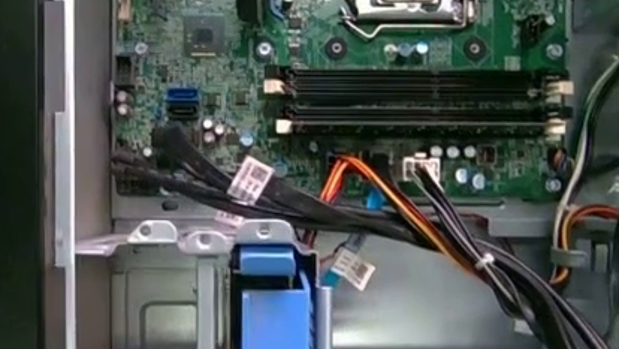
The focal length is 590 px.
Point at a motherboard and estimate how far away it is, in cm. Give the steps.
Pixel: (317, 11)
Edges: (117, 31), (565, 31)
Size in pixels = 565 - 117 = 448 px
Physical size ≈ 24.3 cm
Depth = focal length × physical size / size in pixels = 590 × 24.3 / 448 = 32.0 cm
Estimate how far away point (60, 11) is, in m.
0.169
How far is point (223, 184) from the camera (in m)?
0.257
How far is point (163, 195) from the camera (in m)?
0.322
